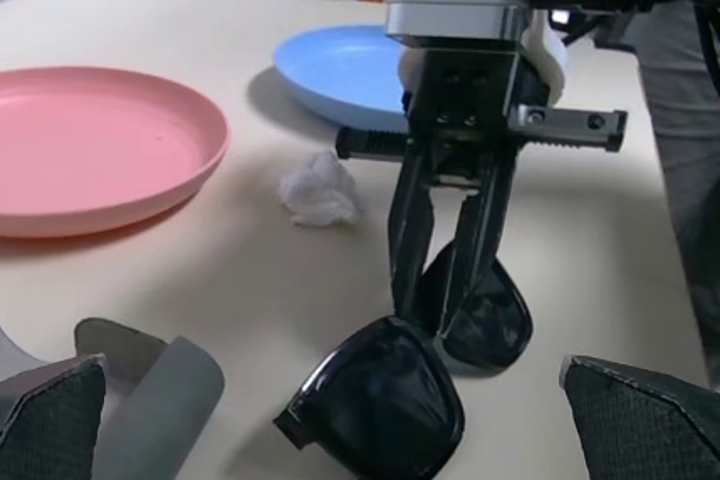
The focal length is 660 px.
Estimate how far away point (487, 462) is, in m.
0.217
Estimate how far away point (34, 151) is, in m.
0.370
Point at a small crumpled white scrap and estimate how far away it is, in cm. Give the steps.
Pixel: (321, 188)
Edges: (299, 166), (339, 224)
Apparent size = √((339 - 299)² + (224 - 166)²) = 70 px
Physical size ≈ 3.7 cm
Distance = focal length · physical size / apparent size = 660 · 3.7 / 70 = 34.9 cm
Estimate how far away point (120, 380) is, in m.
0.233
